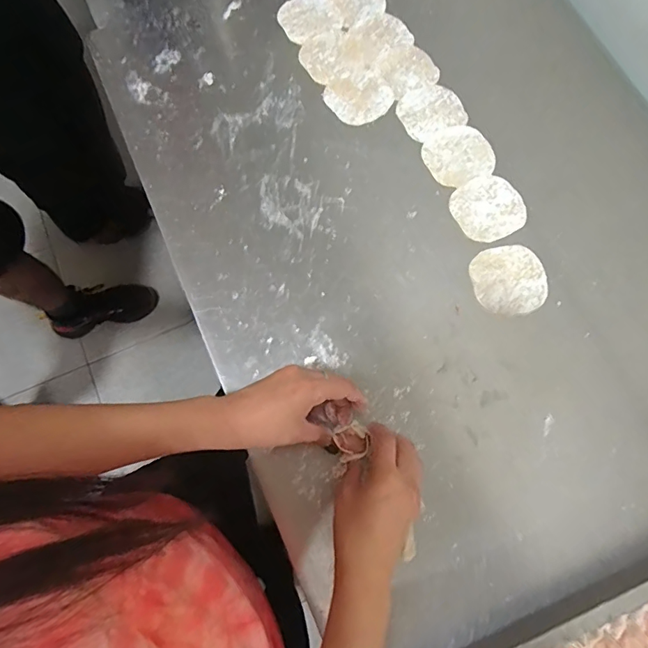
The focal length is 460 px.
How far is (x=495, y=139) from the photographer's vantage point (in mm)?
569

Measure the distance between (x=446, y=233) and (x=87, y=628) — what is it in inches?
18.74

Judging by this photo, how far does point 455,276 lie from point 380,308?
9.2 cm

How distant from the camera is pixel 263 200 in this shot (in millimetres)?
542

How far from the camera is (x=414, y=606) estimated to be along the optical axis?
1.397ft

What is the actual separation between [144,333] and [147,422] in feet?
3.34

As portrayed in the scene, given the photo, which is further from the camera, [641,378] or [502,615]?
[641,378]

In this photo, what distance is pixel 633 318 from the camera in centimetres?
50.0

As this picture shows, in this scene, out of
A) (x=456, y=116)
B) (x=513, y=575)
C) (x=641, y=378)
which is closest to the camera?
(x=513, y=575)

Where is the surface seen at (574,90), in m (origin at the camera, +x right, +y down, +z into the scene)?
(0.312, -0.292, 0.577)

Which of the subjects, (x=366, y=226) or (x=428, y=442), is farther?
(x=366, y=226)

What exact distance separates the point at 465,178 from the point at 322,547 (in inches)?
17.05

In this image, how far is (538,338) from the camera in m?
0.49

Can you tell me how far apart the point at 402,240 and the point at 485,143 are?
0.16 meters

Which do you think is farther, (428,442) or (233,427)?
(428,442)

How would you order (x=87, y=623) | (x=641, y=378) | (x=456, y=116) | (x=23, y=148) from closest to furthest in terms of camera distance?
1. (x=87, y=623)
2. (x=641, y=378)
3. (x=456, y=116)
4. (x=23, y=148)

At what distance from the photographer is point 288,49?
59.9 centimetres

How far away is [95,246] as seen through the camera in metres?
1.35

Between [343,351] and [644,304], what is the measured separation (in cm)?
33.4

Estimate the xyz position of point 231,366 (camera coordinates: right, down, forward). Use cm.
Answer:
(-9.8, 4.5, 49.0)

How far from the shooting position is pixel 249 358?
0.49 m

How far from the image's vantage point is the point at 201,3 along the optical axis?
62.6 cm

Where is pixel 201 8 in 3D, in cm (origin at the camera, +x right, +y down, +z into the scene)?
(-16.5, -42.4, 62.2)
